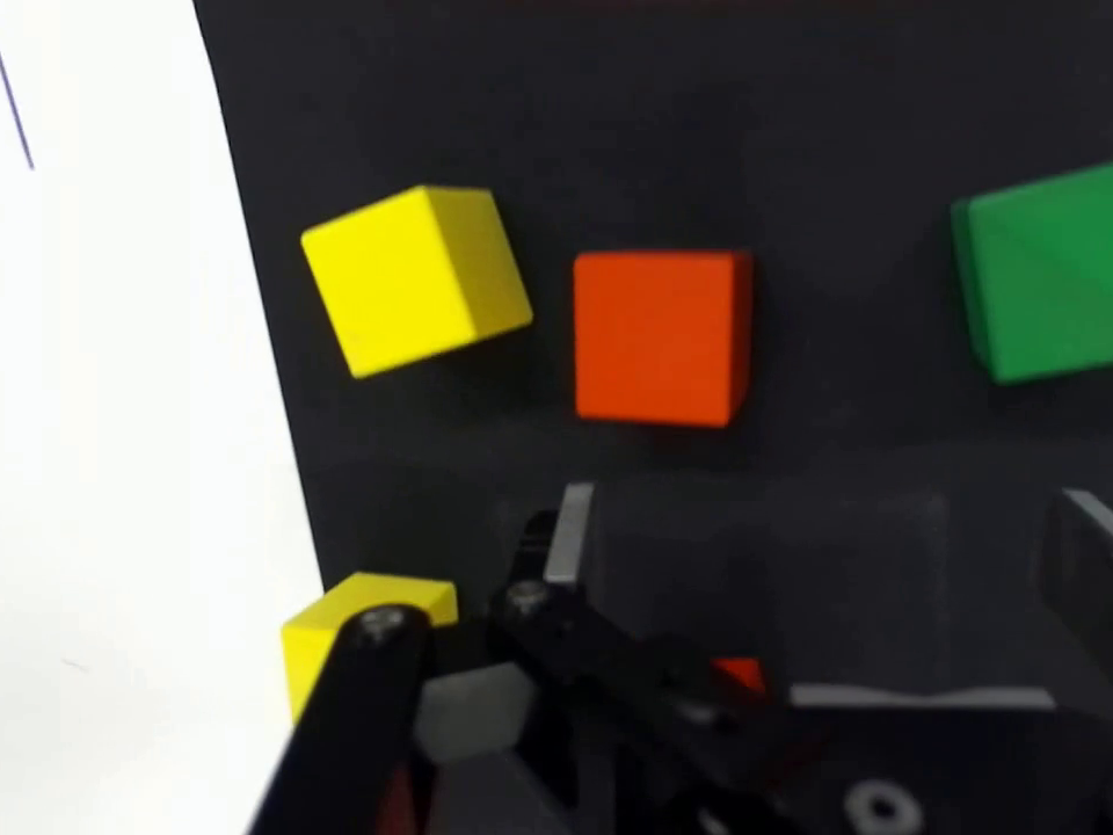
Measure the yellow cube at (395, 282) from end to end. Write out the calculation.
Actual size ≈ 6.6 cm
Endpoints: (325, 307), (508, 243)
Apparent size = √((508 - 325)² + (307 - 243)²) = 194 px
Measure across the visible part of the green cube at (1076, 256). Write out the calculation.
Actual size ≈ 5.2 cm
Endpoints: (1060, 175), (1098, 368)
Apparent size = √((1098 - 1060)² + (368 - 175)²) = 197 px
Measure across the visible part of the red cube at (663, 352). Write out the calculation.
Actual size ≈ 5.2 cm
Endpoints: (663, 251), (663, 425)
Apparent size = 425 - 251 = 174 px
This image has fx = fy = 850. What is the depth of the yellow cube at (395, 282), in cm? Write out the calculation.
Depth = focal length × actual size / apparent size = 850 × 6.6 / 194 = 28.9 cm
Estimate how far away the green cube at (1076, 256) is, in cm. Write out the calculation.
Depth = focal length × actual size / apparent size = 850 × 5.2 / 197 = 22.4 cm
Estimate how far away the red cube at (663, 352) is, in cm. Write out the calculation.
Depth = focal length × actual size / apparent size = 850 × 5.2 / 174 = 25.4 cm
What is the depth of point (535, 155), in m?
0.304
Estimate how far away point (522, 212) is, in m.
0.310
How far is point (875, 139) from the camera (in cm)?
27.6
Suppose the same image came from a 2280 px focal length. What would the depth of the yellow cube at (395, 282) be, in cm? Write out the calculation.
Depth = focal length × actual size / apparent size = 2280 × 6.6 / 194 = 77.6 cm
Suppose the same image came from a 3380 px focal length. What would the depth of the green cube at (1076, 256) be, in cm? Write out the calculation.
Depth = focal length × actual size / apparent size = 3380 × 5.2 / 197 = 89.2 cm
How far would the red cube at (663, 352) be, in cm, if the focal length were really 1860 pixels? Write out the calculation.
Depth = focal length × actual size / apparent size = 1860 × 5.2 / 174 = 55.6 cm
